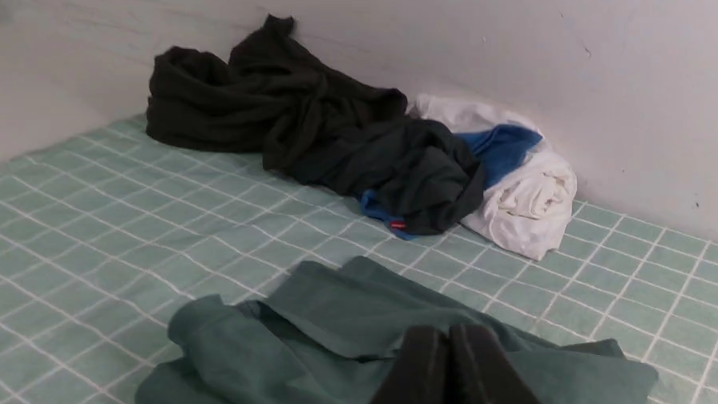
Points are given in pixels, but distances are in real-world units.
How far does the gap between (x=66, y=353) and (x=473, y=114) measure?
52.1cm

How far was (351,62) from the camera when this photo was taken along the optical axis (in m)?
1.019

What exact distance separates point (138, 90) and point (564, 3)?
70.5cm

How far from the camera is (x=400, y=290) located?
0.685 m

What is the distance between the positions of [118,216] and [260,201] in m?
0.150

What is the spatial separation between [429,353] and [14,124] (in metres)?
1.072

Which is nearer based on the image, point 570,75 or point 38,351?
point 38,351

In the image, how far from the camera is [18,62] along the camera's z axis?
1.285 m

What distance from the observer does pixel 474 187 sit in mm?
794

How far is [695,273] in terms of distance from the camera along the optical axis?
0.721m

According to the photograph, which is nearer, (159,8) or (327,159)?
(327,159)

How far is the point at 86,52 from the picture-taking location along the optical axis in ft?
4.388

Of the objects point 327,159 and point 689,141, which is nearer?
point 689,141

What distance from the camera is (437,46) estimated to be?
3.013 feet

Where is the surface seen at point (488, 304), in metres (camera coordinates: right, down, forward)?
(0.121, 0.096, 0.675)

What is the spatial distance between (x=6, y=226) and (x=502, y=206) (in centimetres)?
52.3

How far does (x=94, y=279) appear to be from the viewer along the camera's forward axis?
708 mm

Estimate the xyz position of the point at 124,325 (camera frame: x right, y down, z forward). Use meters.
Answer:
(-0.200, 0.105, 0.649)

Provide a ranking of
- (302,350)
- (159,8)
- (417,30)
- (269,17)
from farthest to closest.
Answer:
(159,8) > (269,17) > (417,30) > (302,350)

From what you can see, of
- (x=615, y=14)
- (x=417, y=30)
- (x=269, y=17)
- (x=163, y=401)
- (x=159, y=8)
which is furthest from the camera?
(x=159, y=8)

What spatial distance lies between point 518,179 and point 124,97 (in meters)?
0.658

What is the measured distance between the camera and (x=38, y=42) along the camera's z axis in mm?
1382

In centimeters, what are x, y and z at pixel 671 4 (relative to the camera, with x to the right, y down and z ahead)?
(31.9, -20.3, 72.0)
